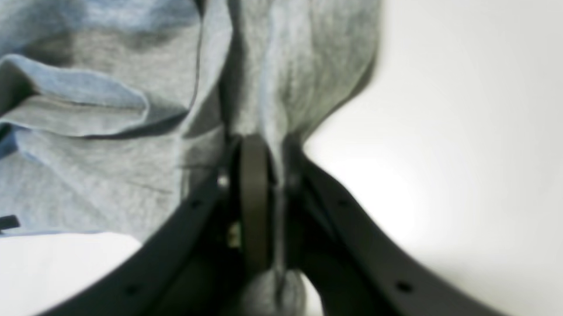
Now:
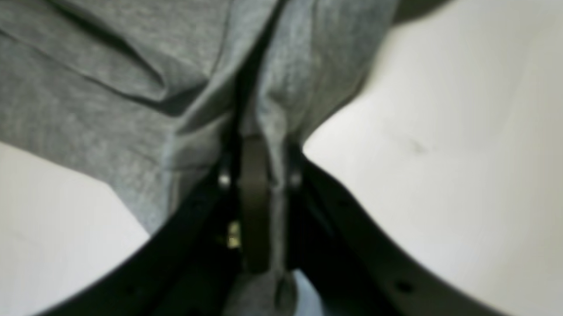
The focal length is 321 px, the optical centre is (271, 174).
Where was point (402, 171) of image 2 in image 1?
out of view
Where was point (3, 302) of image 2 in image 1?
out of view
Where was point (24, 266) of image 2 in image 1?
out of view
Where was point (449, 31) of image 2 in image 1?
out of view
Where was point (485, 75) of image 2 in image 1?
out of view
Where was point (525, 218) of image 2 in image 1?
out of view
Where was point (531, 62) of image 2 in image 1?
out of view
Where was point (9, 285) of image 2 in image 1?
out of view
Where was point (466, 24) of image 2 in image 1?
out of view
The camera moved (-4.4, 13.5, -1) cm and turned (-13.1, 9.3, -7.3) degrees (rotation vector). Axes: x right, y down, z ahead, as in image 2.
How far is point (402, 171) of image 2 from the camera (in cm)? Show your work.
Same point in image 1: out of view, so can't triangulate
Depth ≈ 14.6 cm
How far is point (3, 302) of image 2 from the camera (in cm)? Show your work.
Same point in image 1: out of view, so can't triangulate
Depth ≈ 15.9 cm
